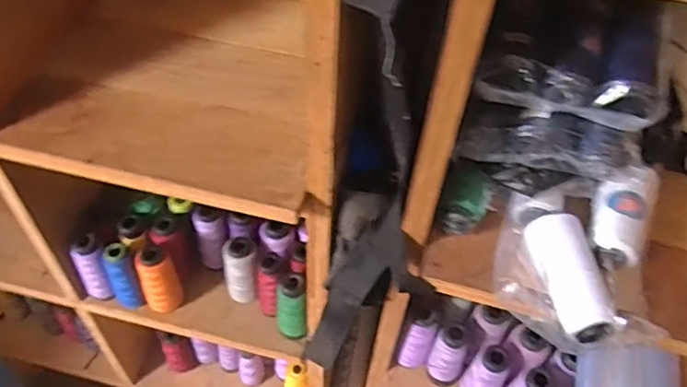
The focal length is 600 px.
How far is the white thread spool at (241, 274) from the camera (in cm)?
79.0
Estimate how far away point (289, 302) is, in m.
0.74
